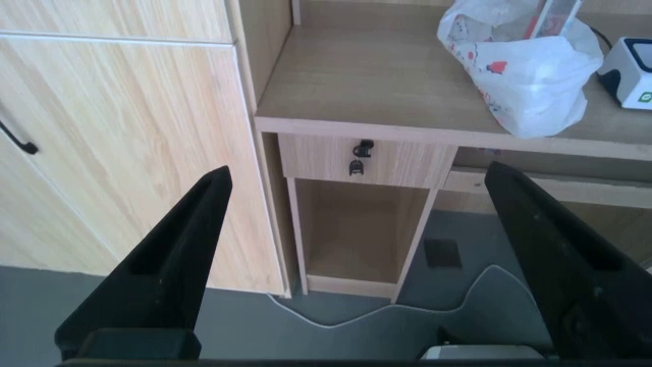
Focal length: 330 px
Seen from the camera, the drawer lock at (367, 145) lies at a depth of 528 millimeters.
The camera sees the surface at (604, 149) at a depth of 480 millimeters.
Checking the surface at (439, 100) against the surface at (369, 290), the farther from the camera turns out to be the surface at (369, 290).
In this image, the depth of the surface at (276, 152) is roughly 626 millimeters.
The distance of the drawer lock at (367, 145) from the surface at (439, 100) is about 140 millimeters.
The surface at (369, 290) lies at a distance from the surface at (148, 116) of about 741 millimeters.
The additional distance from the camera to the surface at (148, 116), beyond the surface at (551, 54), is 113 millimeters.
